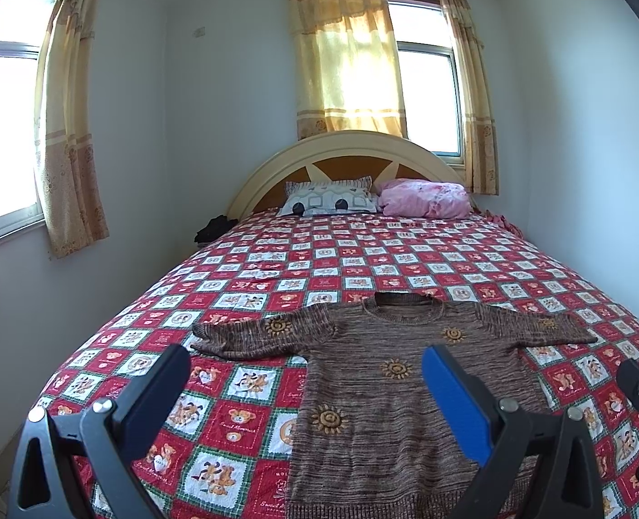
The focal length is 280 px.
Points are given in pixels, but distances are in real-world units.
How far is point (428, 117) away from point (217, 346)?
2115 millimetres

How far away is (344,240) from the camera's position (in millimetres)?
1150

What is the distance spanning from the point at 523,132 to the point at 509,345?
2233 mm

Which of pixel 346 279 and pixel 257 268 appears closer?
pixel 346 279

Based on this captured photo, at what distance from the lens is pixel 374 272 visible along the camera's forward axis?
84.6cm

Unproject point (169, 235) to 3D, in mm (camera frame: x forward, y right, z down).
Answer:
(1971, -1182, -197)

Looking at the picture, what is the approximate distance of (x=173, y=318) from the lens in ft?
2.037

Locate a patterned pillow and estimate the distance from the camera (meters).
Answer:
(331,198), 1.694 meters

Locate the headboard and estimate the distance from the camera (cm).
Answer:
(349,148), 184.1 cm

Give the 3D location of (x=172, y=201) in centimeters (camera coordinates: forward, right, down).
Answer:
(201.3, -119.5, -48.8)

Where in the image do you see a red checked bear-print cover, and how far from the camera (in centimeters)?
[240,393], 40.1 centimeters

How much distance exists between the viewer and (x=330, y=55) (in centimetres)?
162.5

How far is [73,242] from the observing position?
0.949 m

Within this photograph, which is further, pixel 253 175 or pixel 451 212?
pixel 253 175

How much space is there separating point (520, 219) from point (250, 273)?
7.449 feet

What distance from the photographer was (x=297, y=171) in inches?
75.70

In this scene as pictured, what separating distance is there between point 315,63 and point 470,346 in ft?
6.565

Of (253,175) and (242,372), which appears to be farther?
(253,175)

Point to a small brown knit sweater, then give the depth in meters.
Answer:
[385, 393], 0.386 meters

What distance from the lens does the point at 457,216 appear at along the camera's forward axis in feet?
4.886

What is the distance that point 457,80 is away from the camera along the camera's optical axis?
5.391ft
